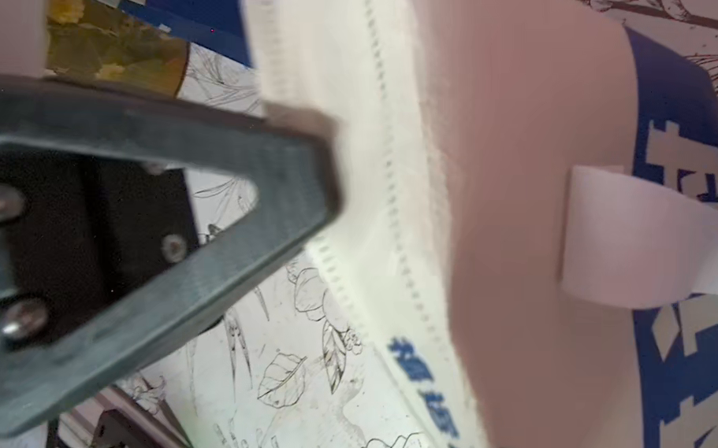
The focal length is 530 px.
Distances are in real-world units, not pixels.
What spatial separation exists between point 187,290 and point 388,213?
39 mm

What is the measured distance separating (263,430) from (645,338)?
1.306 feet

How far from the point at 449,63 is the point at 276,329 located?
412 mm

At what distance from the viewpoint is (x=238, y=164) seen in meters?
0.10

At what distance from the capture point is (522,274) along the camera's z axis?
10.4 centimetres

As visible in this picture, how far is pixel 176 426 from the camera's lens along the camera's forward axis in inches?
21.51

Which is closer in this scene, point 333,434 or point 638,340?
point 638,340

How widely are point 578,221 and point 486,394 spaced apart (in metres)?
0.04

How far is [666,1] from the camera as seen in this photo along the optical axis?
11.86 inches

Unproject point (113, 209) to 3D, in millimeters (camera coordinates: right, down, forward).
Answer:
(-52, -4, 134)

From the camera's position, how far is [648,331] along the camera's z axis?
0.14 metres

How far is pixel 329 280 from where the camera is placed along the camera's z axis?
107mm

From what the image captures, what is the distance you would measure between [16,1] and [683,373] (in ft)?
0.67

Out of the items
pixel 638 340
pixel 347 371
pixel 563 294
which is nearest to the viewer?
pixel 563 294

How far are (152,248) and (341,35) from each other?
0.236ft

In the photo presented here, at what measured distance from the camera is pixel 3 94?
10.9 centimetres

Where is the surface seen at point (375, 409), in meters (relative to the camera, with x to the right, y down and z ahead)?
(0.017, 0.129, 0.418)

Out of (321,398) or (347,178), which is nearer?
(347,178)

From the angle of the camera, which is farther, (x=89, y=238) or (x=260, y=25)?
(x=89, y=238)

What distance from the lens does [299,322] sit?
469 millimetres

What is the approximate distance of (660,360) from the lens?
14.2 cm

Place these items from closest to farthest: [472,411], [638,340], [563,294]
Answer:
[472,411], [563,294], [638,340]

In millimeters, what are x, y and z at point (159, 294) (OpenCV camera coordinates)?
(-34, 11, 109)
